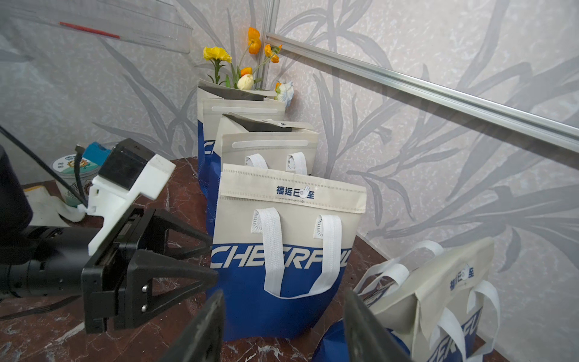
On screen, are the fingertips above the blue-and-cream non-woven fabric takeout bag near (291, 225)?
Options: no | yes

no

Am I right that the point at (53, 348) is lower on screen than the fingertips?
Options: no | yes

yes

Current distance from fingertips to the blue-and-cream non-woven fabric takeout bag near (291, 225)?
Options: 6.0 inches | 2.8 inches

6.0 inches

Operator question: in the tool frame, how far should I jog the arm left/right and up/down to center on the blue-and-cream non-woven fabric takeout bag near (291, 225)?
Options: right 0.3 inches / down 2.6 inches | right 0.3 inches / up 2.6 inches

right 0.3 inches / down 2.6 inches

